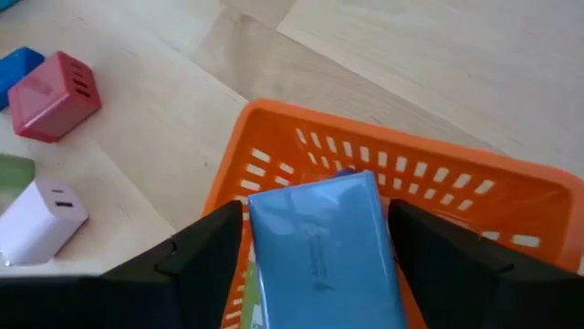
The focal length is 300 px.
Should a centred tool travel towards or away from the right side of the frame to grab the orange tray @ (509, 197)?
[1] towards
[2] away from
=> 1
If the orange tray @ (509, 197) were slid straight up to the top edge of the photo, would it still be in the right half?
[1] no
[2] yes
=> 2
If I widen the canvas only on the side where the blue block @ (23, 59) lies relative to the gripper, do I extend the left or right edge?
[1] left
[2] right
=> 1
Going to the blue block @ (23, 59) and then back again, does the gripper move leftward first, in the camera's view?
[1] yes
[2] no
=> 1
